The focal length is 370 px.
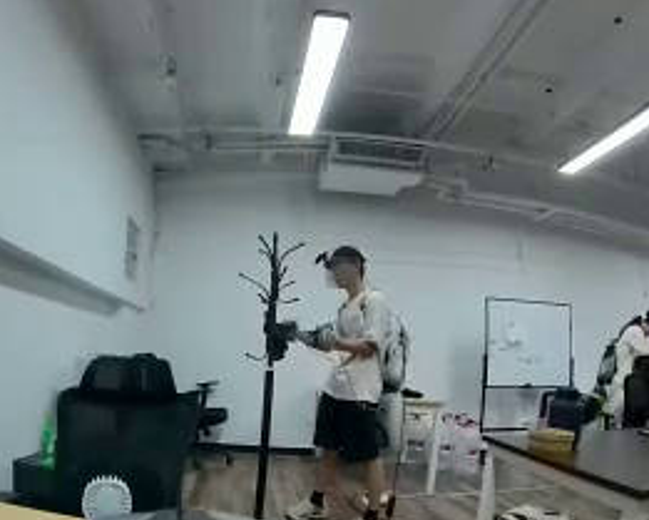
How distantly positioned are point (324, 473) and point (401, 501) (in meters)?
0.79

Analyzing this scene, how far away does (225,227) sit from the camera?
4205 millimetres

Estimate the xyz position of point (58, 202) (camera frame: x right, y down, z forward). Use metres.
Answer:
(-1.425, -0.379, 1.739)

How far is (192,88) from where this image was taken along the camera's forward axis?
315.7cm

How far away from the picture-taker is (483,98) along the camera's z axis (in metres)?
3.99

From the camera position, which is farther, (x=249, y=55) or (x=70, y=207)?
(x=249, y=55)

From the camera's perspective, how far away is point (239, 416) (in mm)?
3757

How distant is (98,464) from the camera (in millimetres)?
965

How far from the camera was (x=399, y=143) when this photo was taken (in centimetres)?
374.8

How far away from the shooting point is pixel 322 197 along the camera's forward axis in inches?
178.11

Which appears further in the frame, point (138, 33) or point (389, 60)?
point (389, 60)

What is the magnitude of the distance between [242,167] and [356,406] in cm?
311.6

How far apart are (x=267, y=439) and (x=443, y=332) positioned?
303.8cm

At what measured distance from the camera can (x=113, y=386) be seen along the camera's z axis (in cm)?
114.5

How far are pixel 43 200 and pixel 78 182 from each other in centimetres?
46.7

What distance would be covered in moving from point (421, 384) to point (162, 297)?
121.09 inches

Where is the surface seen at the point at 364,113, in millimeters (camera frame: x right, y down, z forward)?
(452, -1497, 4021)

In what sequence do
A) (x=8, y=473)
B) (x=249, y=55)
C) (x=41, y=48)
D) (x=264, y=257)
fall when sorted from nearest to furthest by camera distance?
(x=8, y=473) < (x=41, y=48) < (x=249, y=55) < (x=264, y=257)

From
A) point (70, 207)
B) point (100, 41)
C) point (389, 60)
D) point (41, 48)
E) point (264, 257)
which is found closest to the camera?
point (41, 48)

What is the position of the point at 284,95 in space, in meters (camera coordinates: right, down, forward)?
(-0.279, -1.415, 3.243)

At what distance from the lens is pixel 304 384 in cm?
399.3

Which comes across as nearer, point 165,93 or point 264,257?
point 165,93

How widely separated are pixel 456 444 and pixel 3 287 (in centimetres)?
411.9
